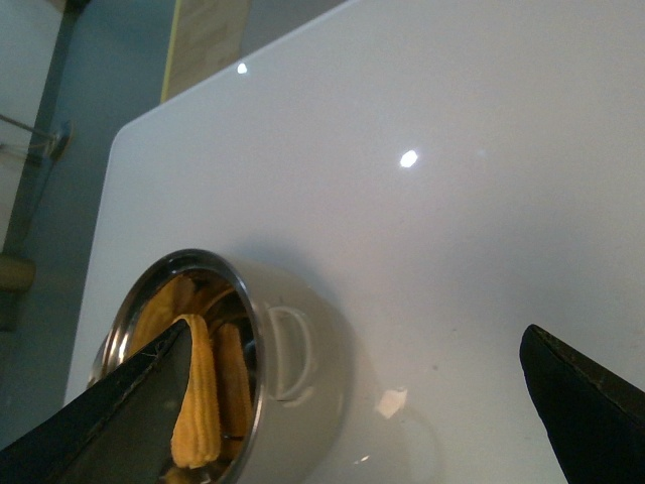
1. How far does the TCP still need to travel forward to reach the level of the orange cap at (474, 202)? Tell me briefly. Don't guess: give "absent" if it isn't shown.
absent
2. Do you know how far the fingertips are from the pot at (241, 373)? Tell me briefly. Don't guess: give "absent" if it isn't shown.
It's 349 mm.
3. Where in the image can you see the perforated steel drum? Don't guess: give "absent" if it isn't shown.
absent
